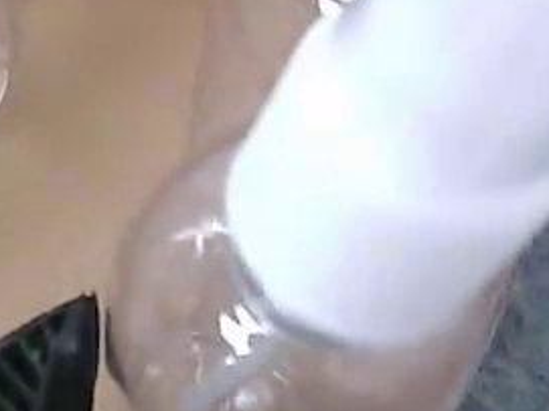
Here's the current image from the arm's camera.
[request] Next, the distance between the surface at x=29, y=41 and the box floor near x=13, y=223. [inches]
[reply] 2 in
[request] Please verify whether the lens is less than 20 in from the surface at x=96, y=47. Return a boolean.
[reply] true
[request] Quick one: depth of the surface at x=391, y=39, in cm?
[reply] 7 cm
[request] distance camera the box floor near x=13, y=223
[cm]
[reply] 19 cm
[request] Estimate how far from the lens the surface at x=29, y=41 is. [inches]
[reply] 8 in
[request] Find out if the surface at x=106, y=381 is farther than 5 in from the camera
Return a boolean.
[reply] true
